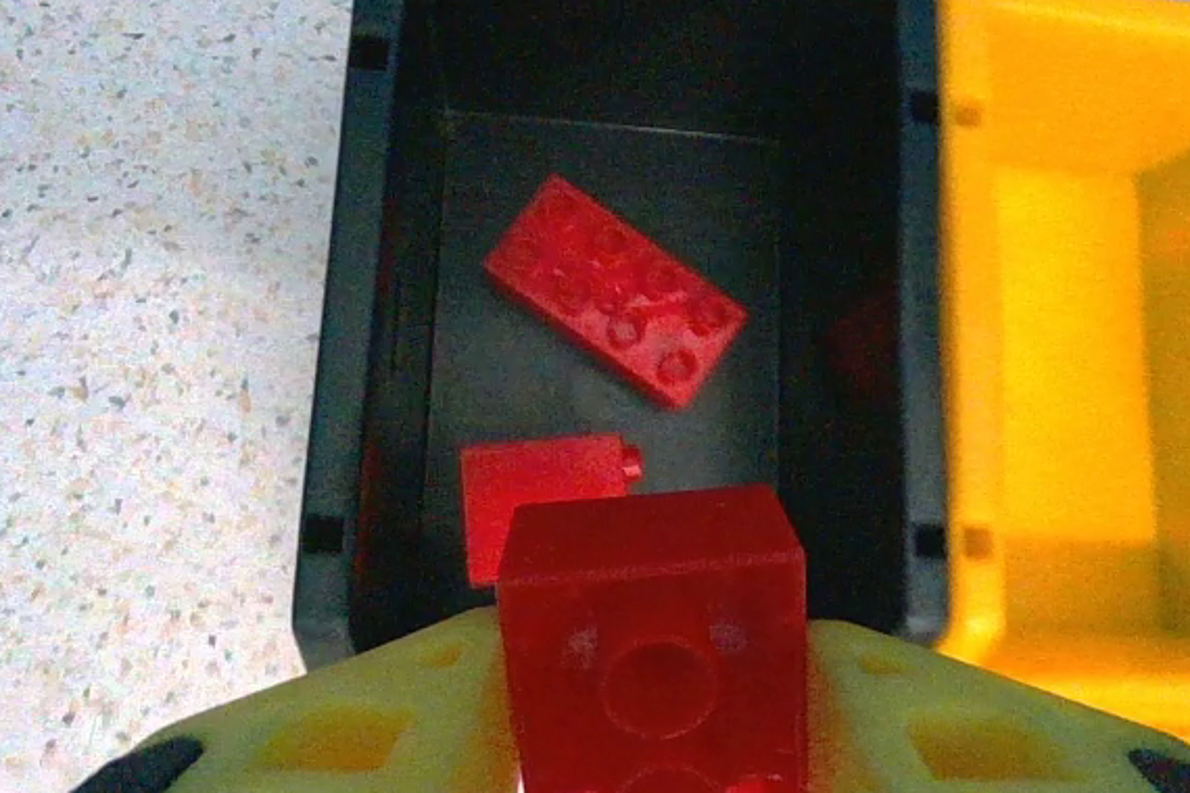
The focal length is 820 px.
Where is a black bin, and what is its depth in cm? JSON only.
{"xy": [341, 389], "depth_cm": 14.5}
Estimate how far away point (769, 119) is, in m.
0.231
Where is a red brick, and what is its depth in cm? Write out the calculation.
Location: (650, 595)
Opposite edges: (507, 684), (806, 674)
Apparent size = sqrt((806 - 507)^2 + (684 - 674)^2) = 299 px
Physical size: about 3.0 cm
Distance = focal length * physical size / apparent size = 820 * 3.0 / 299 = 8.2 cm
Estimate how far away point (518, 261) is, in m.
0.209
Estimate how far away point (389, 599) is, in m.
0.174
